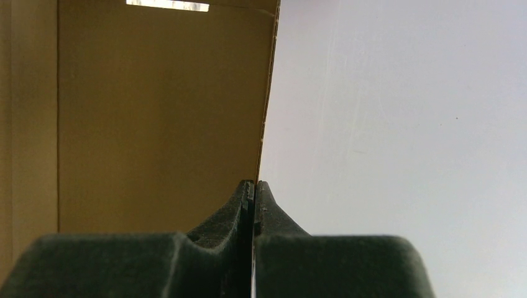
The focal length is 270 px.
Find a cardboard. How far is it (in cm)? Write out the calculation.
Position in the image: (165, 68)
Edges: (58, 116), (264, 116)
Size in pixels = 264 − 58 = 206 px
Physical size ≈ 12.4 cm
Distance = focal length × physical size ÷ size in pixels = 270 × 12.4 ÷ 206 = 16.3 cm
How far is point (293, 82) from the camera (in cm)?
53.5
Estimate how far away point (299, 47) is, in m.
0.52
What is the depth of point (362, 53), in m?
0.51
